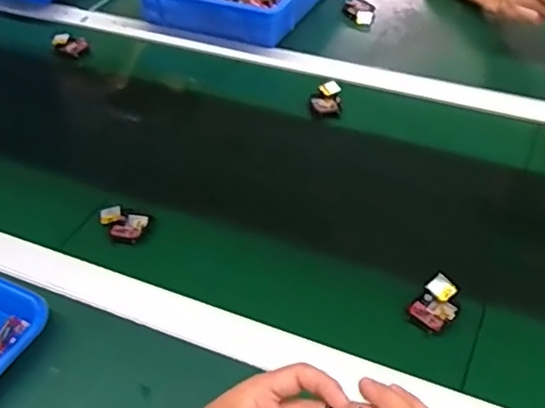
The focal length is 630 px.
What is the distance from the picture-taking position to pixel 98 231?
64.5 centimetres

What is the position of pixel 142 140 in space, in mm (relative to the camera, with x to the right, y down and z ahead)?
(-304, -149, 1505)

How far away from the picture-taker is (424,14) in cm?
96.3

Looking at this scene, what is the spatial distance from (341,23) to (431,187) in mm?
283

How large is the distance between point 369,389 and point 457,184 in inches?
19.47

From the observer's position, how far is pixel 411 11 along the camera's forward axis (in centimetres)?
96.5

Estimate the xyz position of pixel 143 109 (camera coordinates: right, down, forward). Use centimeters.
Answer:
(-28.9, -21.1, 144.4)

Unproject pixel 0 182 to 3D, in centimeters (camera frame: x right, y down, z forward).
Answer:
(-33.5, -2.6, 79.8)

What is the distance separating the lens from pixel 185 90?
1400 millimetres

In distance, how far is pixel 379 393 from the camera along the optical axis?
395 mm

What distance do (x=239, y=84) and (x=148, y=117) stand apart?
0.611 metres

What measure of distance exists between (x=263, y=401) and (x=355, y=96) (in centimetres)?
46.8

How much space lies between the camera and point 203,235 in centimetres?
64.0

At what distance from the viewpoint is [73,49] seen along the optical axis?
0.897m

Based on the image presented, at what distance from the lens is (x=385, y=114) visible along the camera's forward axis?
77.7 centimetres

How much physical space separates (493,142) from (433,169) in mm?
109

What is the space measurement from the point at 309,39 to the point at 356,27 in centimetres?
7.5

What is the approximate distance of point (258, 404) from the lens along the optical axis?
42.1cm
